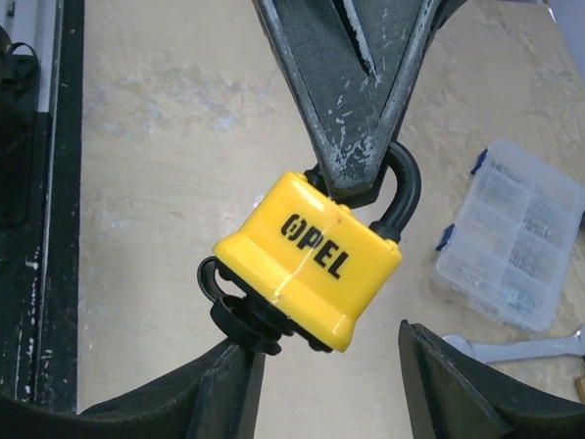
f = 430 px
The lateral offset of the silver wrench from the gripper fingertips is 0.28 m to the right.
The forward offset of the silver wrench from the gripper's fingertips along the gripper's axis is 0.19 m.
